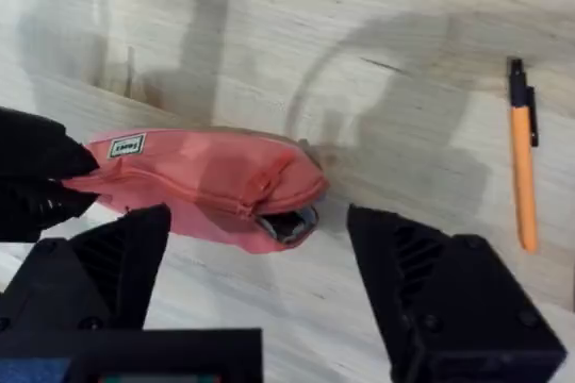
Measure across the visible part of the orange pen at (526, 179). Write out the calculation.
True size ≈ 14.3 cm
Edge pixels: (520, 60), (530, 253)
Size in the image = √((530 - 520)² + (253 - 60)²) = 193 px
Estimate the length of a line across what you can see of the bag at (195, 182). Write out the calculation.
True size ≈ 8.8 cm
Edge pixels: (182, 234), (209, 130)
Size in the image = √((209 - 182)² + (234 - 130)²) = 107 px
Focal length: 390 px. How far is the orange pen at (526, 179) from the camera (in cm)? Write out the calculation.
Depth = focal length · true size / size in the image = 390 · 14.3 / 193 = 28.9 cm
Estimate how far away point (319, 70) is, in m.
0.313
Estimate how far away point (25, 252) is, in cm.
46.0
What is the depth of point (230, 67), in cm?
33.2
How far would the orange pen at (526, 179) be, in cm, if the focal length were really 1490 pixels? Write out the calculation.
Depth = focal length · true size / size in the image = 1490 · 14.3 / 193 = 110.4 cm
